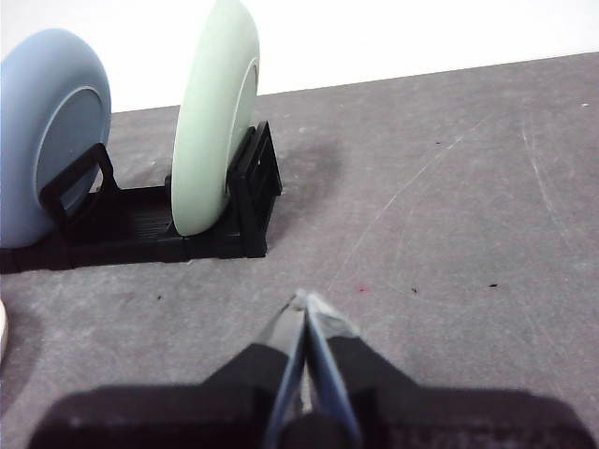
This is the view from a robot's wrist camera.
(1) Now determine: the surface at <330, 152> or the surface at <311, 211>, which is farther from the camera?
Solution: surface at <330, 152>
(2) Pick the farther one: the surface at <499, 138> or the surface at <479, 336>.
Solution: surface at <499, 138>
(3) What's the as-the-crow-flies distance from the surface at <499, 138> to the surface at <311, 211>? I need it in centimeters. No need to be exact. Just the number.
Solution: 24
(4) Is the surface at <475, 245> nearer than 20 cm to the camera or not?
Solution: No.
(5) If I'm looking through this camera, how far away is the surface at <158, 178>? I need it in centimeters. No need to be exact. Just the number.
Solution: 54
